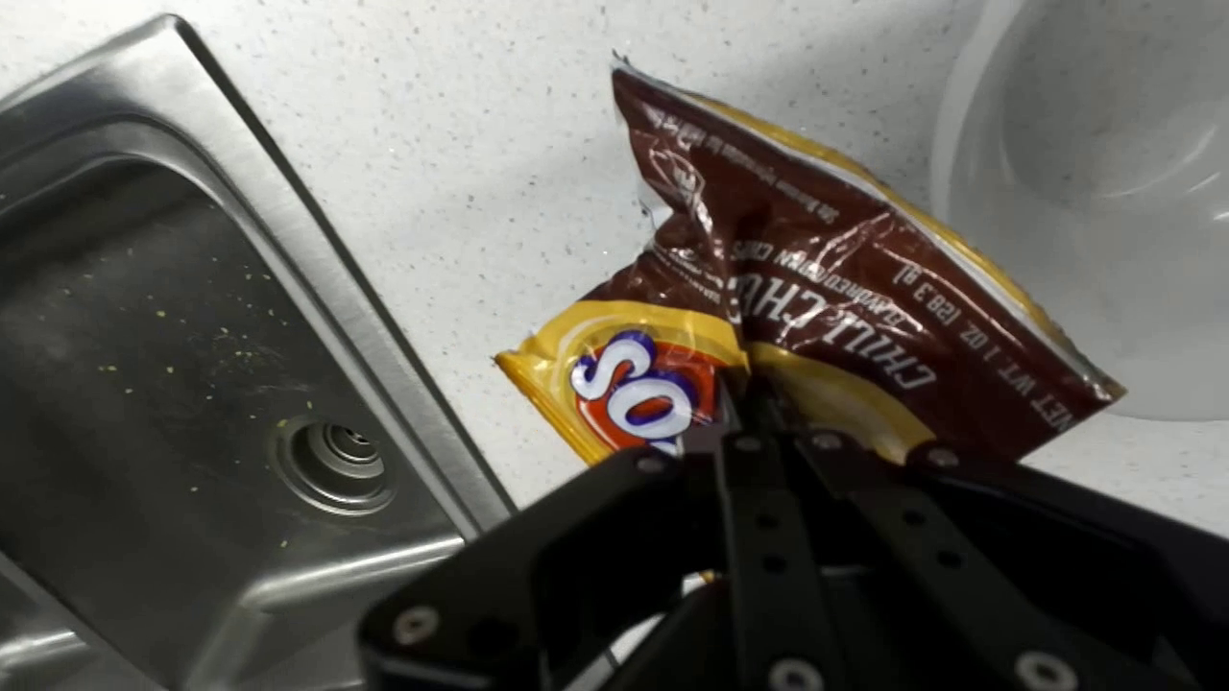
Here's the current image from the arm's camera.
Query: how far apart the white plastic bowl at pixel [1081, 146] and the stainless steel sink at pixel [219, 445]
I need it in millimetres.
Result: 662 millimeters
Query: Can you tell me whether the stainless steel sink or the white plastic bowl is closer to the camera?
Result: the white plastic bowl
